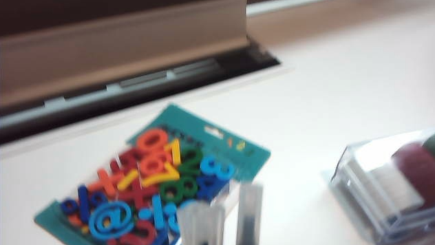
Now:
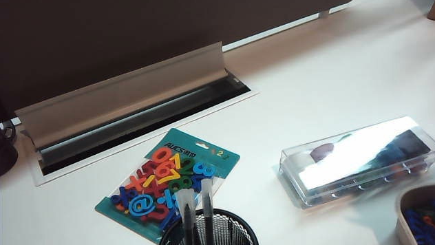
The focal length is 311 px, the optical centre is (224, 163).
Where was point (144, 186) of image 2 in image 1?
[119, 187]
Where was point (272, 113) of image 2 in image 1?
[313, 96]
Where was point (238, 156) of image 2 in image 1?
[268, 152]
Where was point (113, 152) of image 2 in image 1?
[77, 129]
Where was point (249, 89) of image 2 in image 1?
[279, 63]
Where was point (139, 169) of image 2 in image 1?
[114, 160]
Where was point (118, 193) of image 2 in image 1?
[75, 195]
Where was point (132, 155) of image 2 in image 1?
[106, 136]
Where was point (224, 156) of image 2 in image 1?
[246, 150]
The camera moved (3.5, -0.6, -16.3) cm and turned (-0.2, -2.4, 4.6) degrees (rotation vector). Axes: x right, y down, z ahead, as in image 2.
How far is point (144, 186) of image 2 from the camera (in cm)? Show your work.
In image 1: (119, 187)
Lens distortion: small
Without the rotation = (119, 187) rotated by (0.2, 2.4, -4.6) degrees = (136, 193)
Disparity in x = 136 − 144 = -8 px, too small to triangulate
Depth by eye ≈ 42.8 cm
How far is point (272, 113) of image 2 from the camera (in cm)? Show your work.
In image 1: (313, 96)
Lens distortion: small
Without the rotation = (313, 96) rotated by (0.2, 2.4, -4.6) degrees = (322, 86)
Disparity in x = 322 − 272 = 50 px
Pixels from centre = 322 − 224 = 98 px
Depth = (focal length × move right − pixels from centre × move ahead) / disparity = (311 × 3.5 − 98 × (-16.3)) / 50 = (1088.5 − (-1597.4)) / 50 = 2685.9 / 50 = 53.7 cm
